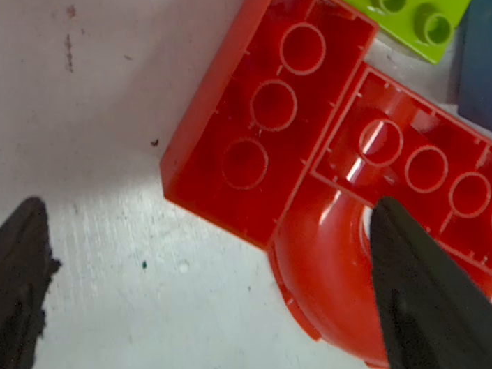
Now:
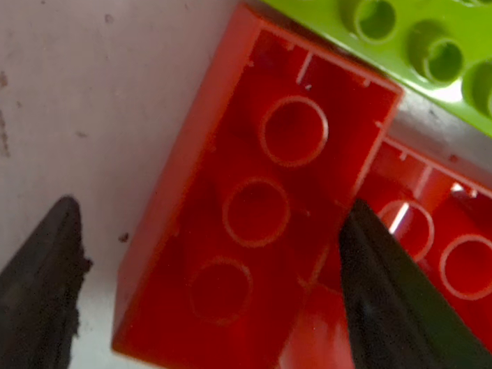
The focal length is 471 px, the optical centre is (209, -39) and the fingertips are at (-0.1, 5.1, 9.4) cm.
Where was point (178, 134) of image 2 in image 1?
[216, 50]
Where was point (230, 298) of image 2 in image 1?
[249, 170]
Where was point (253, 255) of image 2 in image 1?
[269, 138]
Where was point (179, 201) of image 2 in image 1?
[219, 94]
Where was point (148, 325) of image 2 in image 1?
[190, 183]
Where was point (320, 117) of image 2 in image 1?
[321, 40]
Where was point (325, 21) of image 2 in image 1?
out of view
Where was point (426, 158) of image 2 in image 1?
[393, 82]
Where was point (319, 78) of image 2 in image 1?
[320, 11]
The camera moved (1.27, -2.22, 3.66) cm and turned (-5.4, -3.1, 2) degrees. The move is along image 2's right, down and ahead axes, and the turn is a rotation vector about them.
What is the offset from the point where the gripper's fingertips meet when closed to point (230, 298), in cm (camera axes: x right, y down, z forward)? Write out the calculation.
Match in image 1: (249, 170)
Lens distortion: small
With the camera's turn undone = (249, 170) rotated by (5.4, 3.1, -2) degrees = (279, 118)
Disparity in y = 118 - 298 = -180 px
Pixels from centre = 118 - (-39) = 157 px
Depth = (focal length * move down - pixels from centre * move ahead) / disparity = (471 * (-2.22) - 157 * 3.66) / (-180) = (-1045.62 - 574.62) / (-180) = -1620.24 / (-180) = 9.0 cm
Right of the camera ≈ 0.4 cm
Down from the camera ≈ 6.0 cm
From the fingertips = (right, down, depth) - fingertips = (0.4, 6.0, 9.0) - (-0.1, 5.1, 9.4) = (0.5, 0.9, -0.4) cm
Between the fingers? yes
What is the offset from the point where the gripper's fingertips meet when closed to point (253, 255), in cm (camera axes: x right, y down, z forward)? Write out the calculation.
Match in image 1: (269, 138)
Lens distortion: small
With the camera's turn undone = (269, 138) rotated by (5.4, 3.1, -2) degrees = (298, 88)
Disparity in y = 88 - 255 = -167 px
Pixels from centre = 88 - (-39) = 127 px
Depth = (focal length * move down - pixels from centre * move ahead) / disparity = (471 * (-2.22) - 127 * 3.66) / (-167) = (-1045.62 - 464.82) / (-167) = -1510.44 / (-167) = 9.0 cm
Right of the camera ≈ 0.9 cm
Down from the camera ≈ 5.2 cm
From the fingertips = (right, down, depth) - fingertips = (0.9, 5.2, 9.0) - (-0.1, 5.1, 9.4) = (1.0, 0.1, -0.4) cm
Between the fingers? yes
